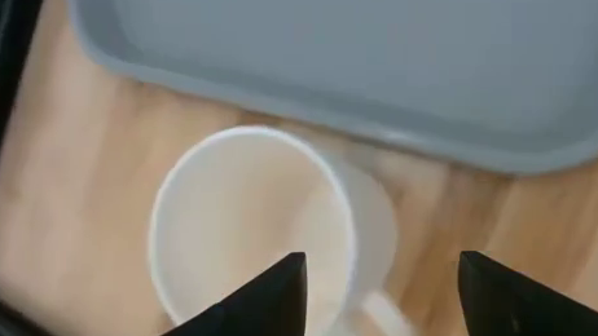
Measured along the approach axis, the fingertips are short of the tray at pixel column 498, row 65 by 12.0 centimeters.
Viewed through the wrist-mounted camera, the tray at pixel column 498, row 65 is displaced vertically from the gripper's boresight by 4.7 centimeters up.
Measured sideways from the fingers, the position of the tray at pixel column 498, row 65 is 6.4 centimeters to the right.
